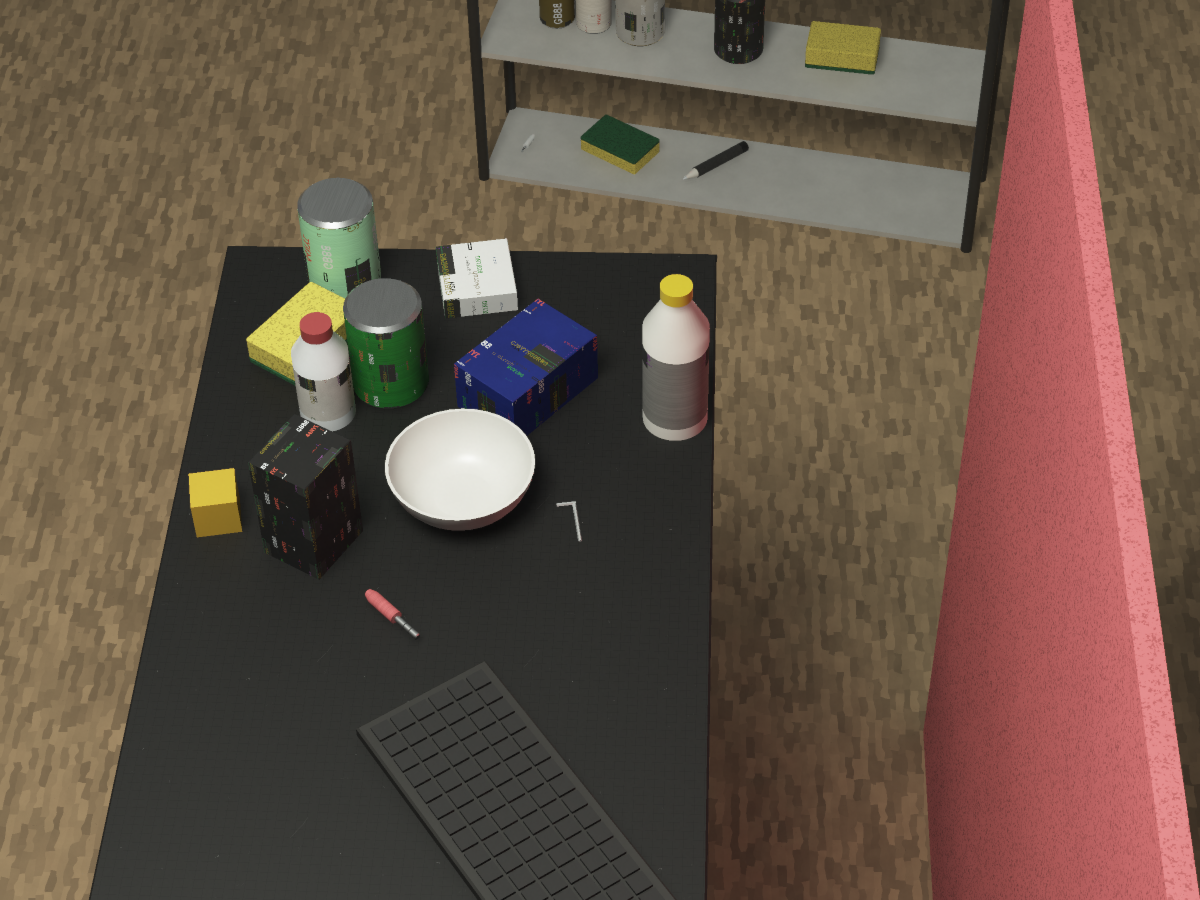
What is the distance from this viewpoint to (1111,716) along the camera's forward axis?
67.33 inches

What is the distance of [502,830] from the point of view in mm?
2008

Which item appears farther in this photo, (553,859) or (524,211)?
(524,211)

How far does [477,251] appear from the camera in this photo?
2461 millimetres

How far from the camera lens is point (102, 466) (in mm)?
3431

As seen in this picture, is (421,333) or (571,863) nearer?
(571,863)

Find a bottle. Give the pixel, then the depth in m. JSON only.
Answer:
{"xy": [675, 363], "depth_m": 2.240}

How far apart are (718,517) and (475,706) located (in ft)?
4.25

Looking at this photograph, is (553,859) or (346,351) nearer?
(553,859)

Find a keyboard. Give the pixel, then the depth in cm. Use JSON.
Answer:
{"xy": [504, 797], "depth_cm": 202.9}

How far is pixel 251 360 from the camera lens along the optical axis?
7.848ft

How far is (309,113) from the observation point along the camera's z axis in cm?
394.2

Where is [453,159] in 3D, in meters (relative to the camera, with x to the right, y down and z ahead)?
(-0.232, -0.459, 3.861)

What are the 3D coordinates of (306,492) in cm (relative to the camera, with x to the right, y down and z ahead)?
(-25.5, 3.7, 212.1)

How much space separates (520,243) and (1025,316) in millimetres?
1613

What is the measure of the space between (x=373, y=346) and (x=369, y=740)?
40.4 cm

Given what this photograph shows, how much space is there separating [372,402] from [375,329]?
0.10m

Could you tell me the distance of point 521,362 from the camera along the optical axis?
2.31 metres

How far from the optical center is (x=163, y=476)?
3.42m
